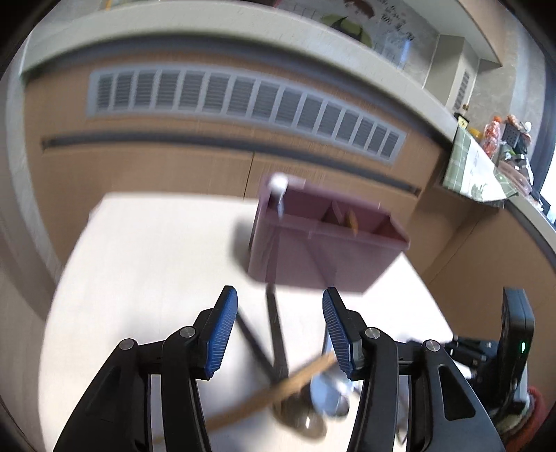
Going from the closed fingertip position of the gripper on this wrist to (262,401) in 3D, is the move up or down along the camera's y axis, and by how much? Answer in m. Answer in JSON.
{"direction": "down", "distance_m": 0.114}

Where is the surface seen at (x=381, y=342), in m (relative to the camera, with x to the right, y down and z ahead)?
(0.038, 0.039, 0.065)

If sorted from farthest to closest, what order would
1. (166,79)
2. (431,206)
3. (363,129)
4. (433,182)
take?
(431,206), (433,182), (363,129), (166,79)

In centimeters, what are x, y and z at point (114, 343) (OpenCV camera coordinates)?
(-16.0, 10.6, 14.2)

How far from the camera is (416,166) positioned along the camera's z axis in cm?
41.2

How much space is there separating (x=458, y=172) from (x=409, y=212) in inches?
7.34

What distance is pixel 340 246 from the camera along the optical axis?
21.4cm

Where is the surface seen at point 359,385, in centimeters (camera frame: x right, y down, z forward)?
(8.8, 16.4, 17.8)

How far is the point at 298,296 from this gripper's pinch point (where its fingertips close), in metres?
0.14

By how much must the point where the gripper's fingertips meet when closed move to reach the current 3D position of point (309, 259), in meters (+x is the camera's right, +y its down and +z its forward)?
(0.033, -0.008, 0.096)

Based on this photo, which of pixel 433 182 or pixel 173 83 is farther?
pixel 433 182

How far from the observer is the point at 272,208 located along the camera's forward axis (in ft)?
0.80

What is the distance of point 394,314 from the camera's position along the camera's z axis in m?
0.27

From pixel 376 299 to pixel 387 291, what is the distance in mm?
36

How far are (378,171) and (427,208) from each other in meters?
0.27

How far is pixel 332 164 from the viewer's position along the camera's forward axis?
0.38 meters

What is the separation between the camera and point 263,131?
12.10 inches

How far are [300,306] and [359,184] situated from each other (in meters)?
0.29

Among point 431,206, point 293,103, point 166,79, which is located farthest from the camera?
point 431,206

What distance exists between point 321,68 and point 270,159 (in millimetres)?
180

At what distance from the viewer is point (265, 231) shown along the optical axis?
20.4 centimetres

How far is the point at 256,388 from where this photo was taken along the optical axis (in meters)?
0.16

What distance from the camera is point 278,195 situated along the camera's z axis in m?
0.23

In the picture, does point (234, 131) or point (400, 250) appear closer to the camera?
point (400, 250)

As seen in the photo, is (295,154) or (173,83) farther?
(295,154)

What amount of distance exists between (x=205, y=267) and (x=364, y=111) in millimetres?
358

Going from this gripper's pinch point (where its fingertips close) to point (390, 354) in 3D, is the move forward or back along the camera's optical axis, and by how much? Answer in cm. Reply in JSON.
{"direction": "back", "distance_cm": 7.3}
